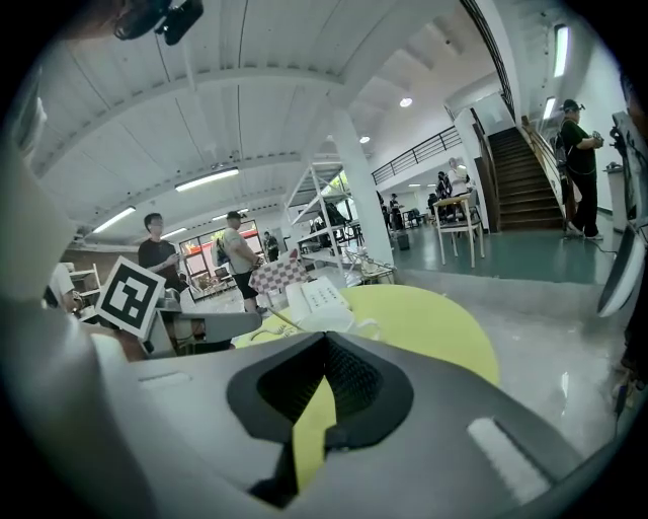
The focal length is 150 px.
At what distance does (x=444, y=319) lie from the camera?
25.1cm

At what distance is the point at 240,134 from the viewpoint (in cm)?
176.7

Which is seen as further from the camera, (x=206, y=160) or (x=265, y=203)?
(x=265, y=203)

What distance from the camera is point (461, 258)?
1.43 meters

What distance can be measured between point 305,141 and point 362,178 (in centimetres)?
168.2

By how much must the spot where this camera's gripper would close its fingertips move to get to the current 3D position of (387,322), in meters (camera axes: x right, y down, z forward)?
(0.145, 0.097, 0.207)

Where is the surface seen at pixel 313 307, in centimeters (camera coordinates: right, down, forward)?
(-3.5, 14.4, 41.1)

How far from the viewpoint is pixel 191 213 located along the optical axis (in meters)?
3.49

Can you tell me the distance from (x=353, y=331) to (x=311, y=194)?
2.97m

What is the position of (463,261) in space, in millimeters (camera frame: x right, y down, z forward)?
(1536, 58, 1368)

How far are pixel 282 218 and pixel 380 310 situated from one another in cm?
477.3

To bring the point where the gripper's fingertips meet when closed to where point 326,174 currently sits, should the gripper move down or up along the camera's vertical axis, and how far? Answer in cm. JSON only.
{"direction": "up", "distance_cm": 126.7}

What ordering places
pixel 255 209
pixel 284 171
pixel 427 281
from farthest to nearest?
pixel 255 209
pixel 284 171
pixel 427 281

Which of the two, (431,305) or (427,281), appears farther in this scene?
(427,281)

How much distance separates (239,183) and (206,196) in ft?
3.07

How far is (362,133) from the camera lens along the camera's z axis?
5.21m

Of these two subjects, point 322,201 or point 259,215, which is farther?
point 259,215

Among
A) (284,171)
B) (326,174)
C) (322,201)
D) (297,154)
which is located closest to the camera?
(322,201)

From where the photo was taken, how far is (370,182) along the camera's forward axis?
1.75m

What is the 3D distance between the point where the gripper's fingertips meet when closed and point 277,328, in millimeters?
347

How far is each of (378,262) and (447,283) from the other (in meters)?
0.71

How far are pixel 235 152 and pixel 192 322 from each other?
3104 mm

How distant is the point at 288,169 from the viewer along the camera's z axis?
3.49 m

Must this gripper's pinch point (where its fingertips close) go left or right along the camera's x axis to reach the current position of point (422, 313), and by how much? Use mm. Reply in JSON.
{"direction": "right", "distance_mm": 223}

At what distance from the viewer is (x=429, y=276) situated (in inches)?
54.01

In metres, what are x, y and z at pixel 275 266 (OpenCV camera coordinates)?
(-0.627, 0.128, 1.859)

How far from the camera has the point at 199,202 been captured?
3.28 metres
